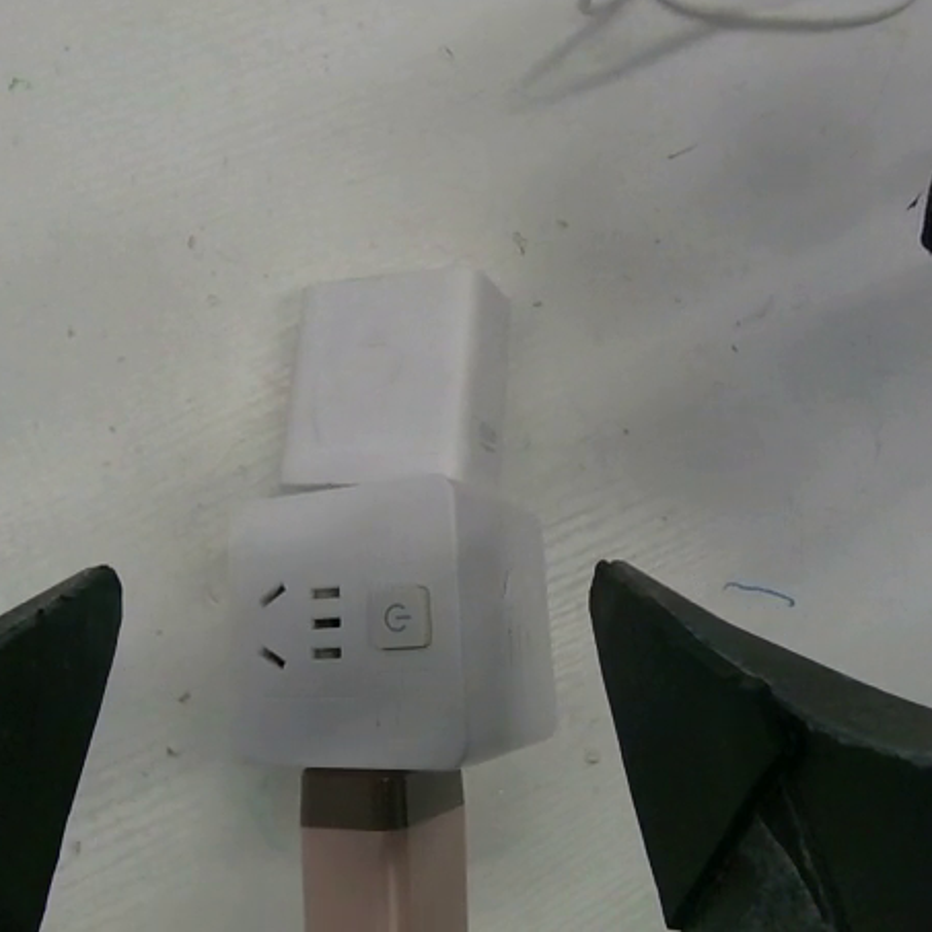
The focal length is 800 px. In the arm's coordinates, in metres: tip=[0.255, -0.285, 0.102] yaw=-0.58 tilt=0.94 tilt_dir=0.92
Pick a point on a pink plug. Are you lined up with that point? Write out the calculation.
Pink plug: at (385, 861)
Going straight down, the gripper lands at: (351, 569)
Offset right in the picture ≈ 0.008 m
Offset up in the picture ≈ -0.060 m
Picture right, in the arm's axes = (cos(yaw), sin(yaw)) = (cos(-0.58), sin(-0.58)) = (0.836, -0.548)
Picture up, in the arm's axes = (-sin(yaw), cos(yaw)) = (0.548, 0.836)
Move = offset right * picture right + offset up * picture up = 0.008 * (0.836, -0.548) + (-0.060) * (0.548, 0.836) = (-0.026, -0.055) m
Goal = tip + move = (0.255, -0.285) + (-0.026, -0.055) = (0.229, -0.340) m
Distance to move = sqrt((-0.026)^2 + (-0.055)^2) = 0.061 m
Lined up (within 0.02 m)? 0.061 >= 0.02, so no
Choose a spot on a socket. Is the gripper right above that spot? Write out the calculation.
Socket: at (389, 634)
Going straight down, the gripper lands at: (351, 569)
Offset right in the picture ≈ 0.008 m
Offset up in the picture ≈ -0.013 m
Picture right, in the arm's axes = (cos(yaw), sin(yaw)) = (cos(-0.58), sin(-0.58)) = (0.836, -0.548)
Picture up, in the arm's axes = (-sin(yaw), cos(yaw)) = (0.548, 0.836)
Move = offset right * picture right + offset up * picture up = 0.008 * (0.836, -0.548) + (-0.013) * (0.548, 0.836) = (0.000, -0.015) m
Goal = tip + move = (0.255, -0.285) + (0.000, -0.015) = (0.255, -0.300) m
Distance to move = sqrt(0.000^2 + (-0.015)^2) = 0.015 m
Lined up (within 0.02 m)? 0.015 < 0.02, so yes
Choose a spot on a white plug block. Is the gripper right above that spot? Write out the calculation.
White plug block: at (393, 379)
Going straight down, the gripper lands at: (351, 569)
Offset right in the picture ≈ 0.011 m
Offset up in the picture ≈ 0.045 m
Picture right, in the arm's axes = (cos(yaw), sin(yaw)) = (cos(-0.58), sin(-0.58)) = (0.836, -0.548)
Picture up, in the arm's axes = (-sin(yaw), cos(yaw)) = (0.548, 0.836)
Move = offset right * picture right + offset up * picture up = 0.011 * (0.836, -0.548) + 0.045 * (0.548, 0.836) = (0.034, 0.032) m
Goal = tip + move = (0.255, -0.285) + (0.034, 0.032) = (0.289, -0.253) m
Distance to move = sqrt(0.034^2 + 0.032^2) = 0.047 m
Lined up (within 0.02 m)? 0.047 >= 0.02, so no
